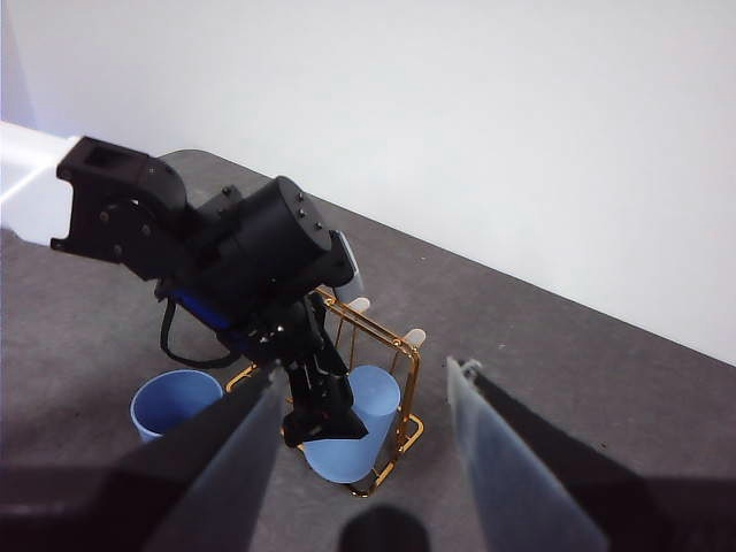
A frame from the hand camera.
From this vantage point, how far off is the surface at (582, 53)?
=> about 0.710 m
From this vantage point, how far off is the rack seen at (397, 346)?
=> about 0.524 m
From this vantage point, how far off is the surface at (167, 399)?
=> about 0.539 m
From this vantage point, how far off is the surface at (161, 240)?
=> about 0.306 m
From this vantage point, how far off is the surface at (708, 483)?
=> about 0.063 m
